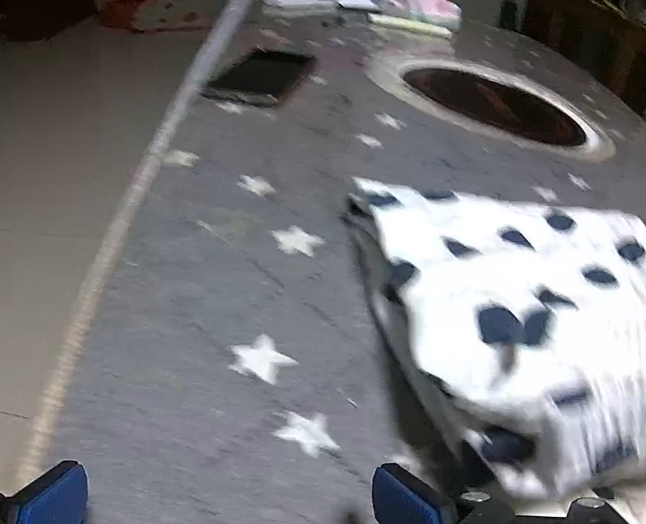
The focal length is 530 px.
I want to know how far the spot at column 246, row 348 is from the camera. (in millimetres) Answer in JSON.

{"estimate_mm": 227}

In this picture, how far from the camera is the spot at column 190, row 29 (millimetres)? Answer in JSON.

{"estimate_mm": 3198}

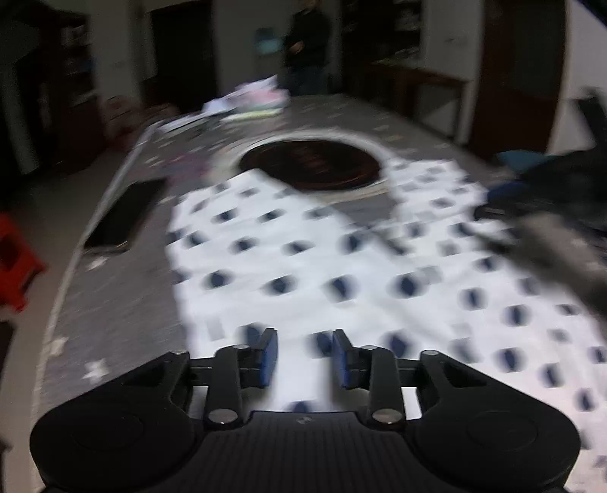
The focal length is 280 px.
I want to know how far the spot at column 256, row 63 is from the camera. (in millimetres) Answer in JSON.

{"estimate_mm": 3853}

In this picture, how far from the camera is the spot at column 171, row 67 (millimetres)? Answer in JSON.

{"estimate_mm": 3482}

